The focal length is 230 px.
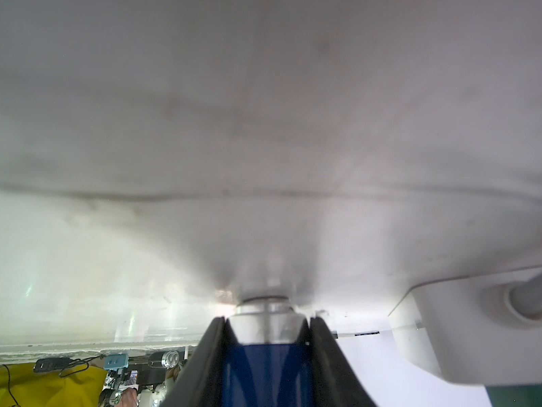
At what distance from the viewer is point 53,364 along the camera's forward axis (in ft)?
1.33

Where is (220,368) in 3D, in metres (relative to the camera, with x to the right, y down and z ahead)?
(-0.015, 0.044, 0.066)

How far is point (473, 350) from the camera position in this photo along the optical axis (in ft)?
0.27

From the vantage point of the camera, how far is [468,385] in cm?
7.9

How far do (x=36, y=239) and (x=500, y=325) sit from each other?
13.1 centimetres

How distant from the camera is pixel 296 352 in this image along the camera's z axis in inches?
2.65

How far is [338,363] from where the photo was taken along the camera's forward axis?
5.5cm

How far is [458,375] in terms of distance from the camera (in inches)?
3.20

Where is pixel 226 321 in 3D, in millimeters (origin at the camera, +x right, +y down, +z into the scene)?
(-15, 37, 77)

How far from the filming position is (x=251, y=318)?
72mm

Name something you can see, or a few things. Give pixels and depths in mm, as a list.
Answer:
- electric shaver (268, 370): 65 mm

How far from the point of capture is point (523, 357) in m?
0.08
